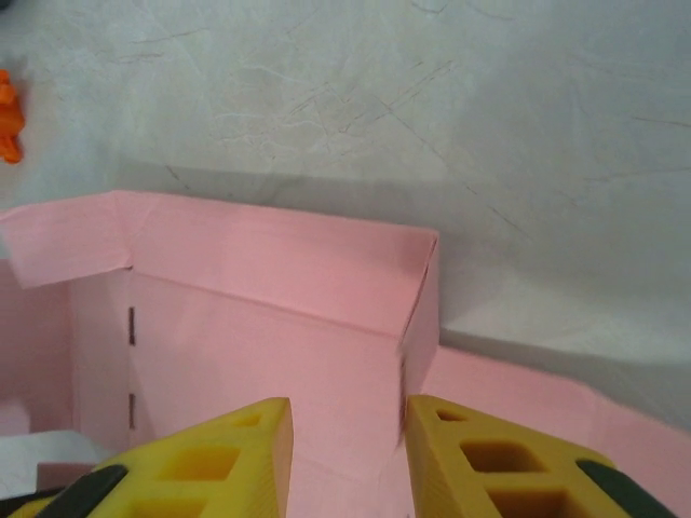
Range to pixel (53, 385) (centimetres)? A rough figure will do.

Its depth is about 22 centimetres.

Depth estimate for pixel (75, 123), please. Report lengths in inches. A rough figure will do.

9 inches or so.

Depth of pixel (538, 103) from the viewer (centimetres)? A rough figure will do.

Roughly 12 centimetres.

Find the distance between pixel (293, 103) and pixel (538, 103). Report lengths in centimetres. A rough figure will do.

My estimate is 8 centimetres.

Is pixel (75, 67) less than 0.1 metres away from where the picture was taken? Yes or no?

No.

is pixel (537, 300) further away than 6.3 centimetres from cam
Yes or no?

Yes.

